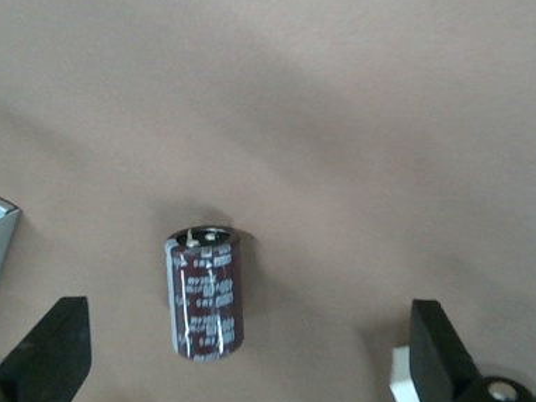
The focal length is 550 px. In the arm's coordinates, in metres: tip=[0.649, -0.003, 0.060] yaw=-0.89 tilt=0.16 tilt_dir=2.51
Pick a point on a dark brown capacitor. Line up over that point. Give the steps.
Dark brown capacitor: pixel (202, 291)
Spot straight below the gripper: (284, 248)
Gap right in the image ≈ -0.029 m
Gap up in the image ≈ -0.010 m
Image right, in the arm's axes = (cos(yaw), sin(yaw)) = (cos(-0.89), sin(-0.89)) = (0.629, -0.777)
Image up, in the arm's axes = (-sin(yaw), cos(yaw)) = (0.777, 0.629)
Move = gap right · image right + gap up · image up = -0.029 · (0.629, -0.777) + (-0.010) · (0.777, 0.629) = (-0.026, 0.016) m
Target = tip + move = (0.649, -0.003) + (-0.026, 0.016) = (0.623, 0.013) m
Length of the move = √((-0.026)² + 0.016²) = 0.031 m
Lined up to begin with (within 0.02 m)? 0.031 ≥ 0.02, so no
